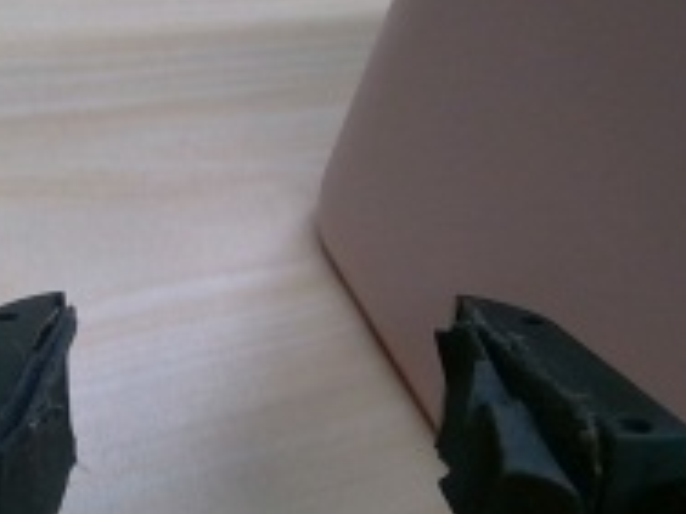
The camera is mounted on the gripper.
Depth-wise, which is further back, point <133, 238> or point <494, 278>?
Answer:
Point <133, 238>
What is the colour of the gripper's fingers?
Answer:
The gripper's fingers are black.
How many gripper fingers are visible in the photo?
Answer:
Two gripper fingers.
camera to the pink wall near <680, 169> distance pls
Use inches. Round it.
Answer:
5 in
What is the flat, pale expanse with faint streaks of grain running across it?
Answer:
It is a surface that appears to be made of light wood.
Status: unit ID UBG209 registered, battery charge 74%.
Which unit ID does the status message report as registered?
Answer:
The registered unit ID is UBG209.
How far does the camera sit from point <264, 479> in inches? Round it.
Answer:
6 in
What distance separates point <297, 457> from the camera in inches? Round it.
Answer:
6 in
